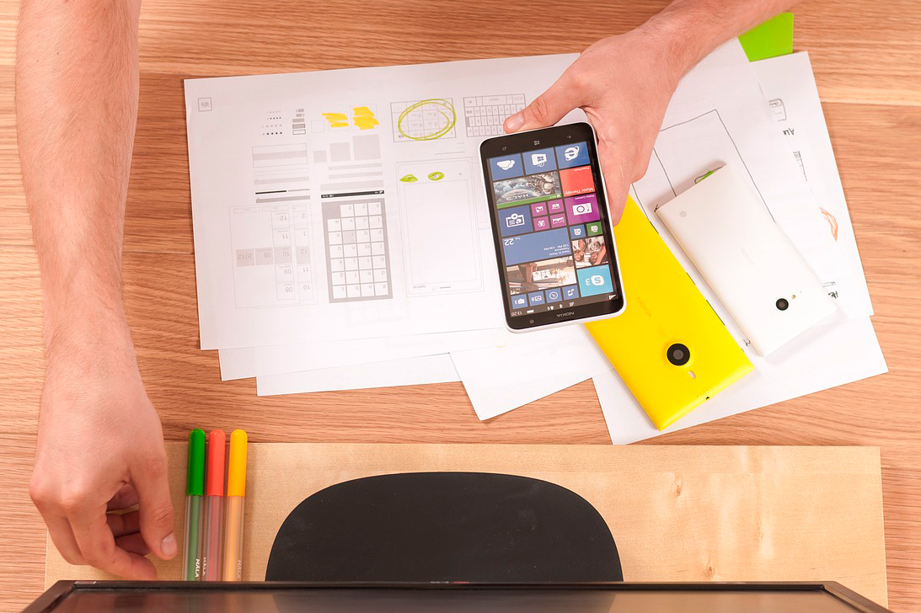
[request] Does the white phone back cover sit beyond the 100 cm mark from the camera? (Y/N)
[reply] N
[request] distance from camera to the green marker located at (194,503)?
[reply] 70.1 cm
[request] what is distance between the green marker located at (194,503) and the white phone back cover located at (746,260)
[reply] 45.8 cm
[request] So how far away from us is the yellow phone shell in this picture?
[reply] 74.6 cm
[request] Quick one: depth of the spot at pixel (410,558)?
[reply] 66.9 cm
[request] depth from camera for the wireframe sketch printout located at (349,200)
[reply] 76.7 cm
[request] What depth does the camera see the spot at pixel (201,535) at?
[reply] 69.8 cm
